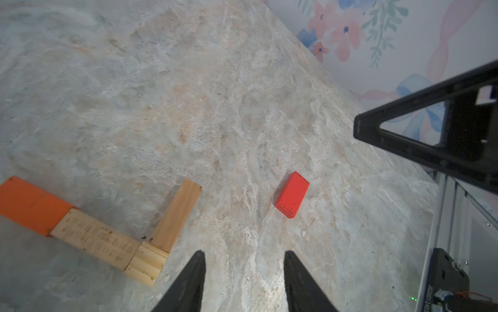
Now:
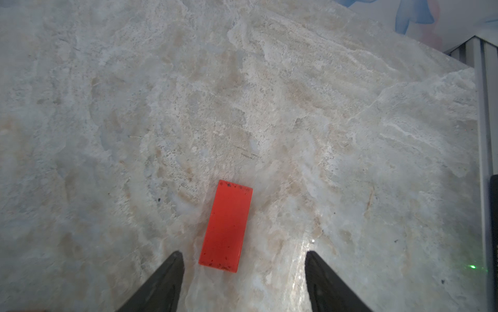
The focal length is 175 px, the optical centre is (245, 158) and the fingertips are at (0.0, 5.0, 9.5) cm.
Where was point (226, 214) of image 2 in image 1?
[295, 188]
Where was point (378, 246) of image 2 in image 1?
[362, 249]
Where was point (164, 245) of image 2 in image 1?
[258, 189]
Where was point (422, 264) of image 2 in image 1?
[384, 272]
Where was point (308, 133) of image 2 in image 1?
[339, 173]
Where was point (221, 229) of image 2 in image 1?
[292, 193]
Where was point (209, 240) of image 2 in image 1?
[285, 195]
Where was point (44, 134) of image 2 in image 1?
[217, 109]
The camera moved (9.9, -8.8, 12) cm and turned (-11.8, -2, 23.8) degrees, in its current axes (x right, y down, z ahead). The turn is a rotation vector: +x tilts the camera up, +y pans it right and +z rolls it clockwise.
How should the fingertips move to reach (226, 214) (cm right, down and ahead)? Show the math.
In image 1: (295, 188)
Lens distortion: small
Corrected for the turn = (295, 188) rotated by (11.8, 2, -23.8) degrees = (302, 129)
Parallax in y = 129 − 214 = -85 px
Pixels from centre = 129 − 158 = -29 px
Depth = (focal length × move down − pixels from centre × move ahead) ÷ parallax = (175 × (-8.8) − (-29) × 12) ÷ (-85) = (-1540 − (-348)) ÷ (-85) = -1192 ÷ (-85) = 14.0 cm
Right of the camera ≈ -1.6 cm
Down from the camera ≈ 4.2 cm
From the fingertips = (right, down, depth) − fingertips = (-1.6, 4.2, 14.0) − (0.0, 5.0, 9.5) = (-1.6, -0.8, 4.5) cm
Would closing now pinch that exact spot? no
